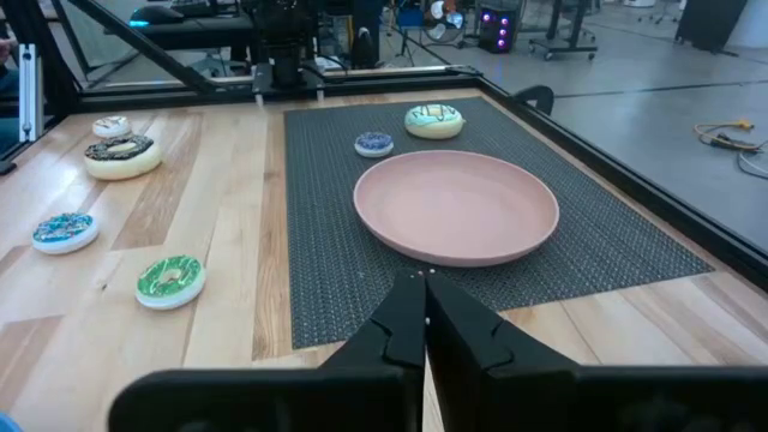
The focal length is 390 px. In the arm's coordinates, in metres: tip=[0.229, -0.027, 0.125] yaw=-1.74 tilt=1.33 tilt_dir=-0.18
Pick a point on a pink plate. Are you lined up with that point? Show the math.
Pink plate: pixel (454, 205)
Where the gripper would land, going straight down: below the image
Gap right in the image ≈ 0.068 m
Gap up in the image ≈ 0.261 m
Image right, in the arm's axes = (cos(yaw), sin(yaw)) = (cos(-1.74), sin(-1.74)) = (-0.168, -0.986)
Image up, in the arm's axes = (-sin(yaw), cos(yaw)) = (0.986, -0.168)
Move = gap right × image right + gap up × image up = 0.068 × (-0.168, -0.986) + 0.261 × (0.986, -0.168) = (0.246, -0.111) m
Target = tip + move = (0.229, -0.027) + (0.246, -0.111) = (0.475, -0.138) m
Length of the move = √(0.246² + (-0.111)²) = 0.270 m
Lined up (within 0.02 m)? 0.270 ≥ 0.02, so no
